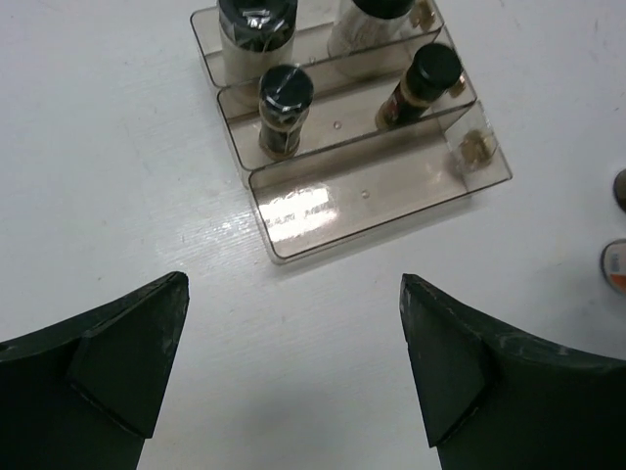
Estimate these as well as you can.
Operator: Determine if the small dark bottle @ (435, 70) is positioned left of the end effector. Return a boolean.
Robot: false
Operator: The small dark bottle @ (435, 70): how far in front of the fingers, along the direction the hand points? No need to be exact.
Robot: 22 cm
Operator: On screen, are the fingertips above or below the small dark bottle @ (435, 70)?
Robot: below
